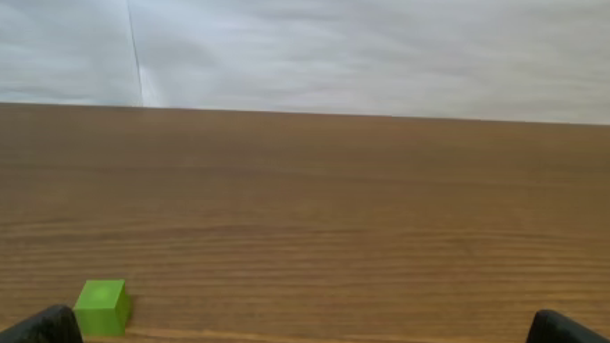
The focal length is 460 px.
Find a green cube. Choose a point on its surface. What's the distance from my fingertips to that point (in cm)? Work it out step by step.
Where the fingertips would meet: at (302, 333), depth ≈ 9.9 cm
Green cube: at (103, 300), depth ≈ 30.3 cm
Ahead = object depth - fingertip depth = 30.3 - 9.9 = 20.4 cm
Right of the fingertips ≈ -13.2 cm
Down from the fingertips ≈ 4.1 cm
Total distance = √(ahead² + right² + down²) = √(20.4² + (-13.2)² + 4.1²) = 24.6 cm
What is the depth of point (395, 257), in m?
0.382
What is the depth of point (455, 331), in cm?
31.6
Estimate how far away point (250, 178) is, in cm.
48.4
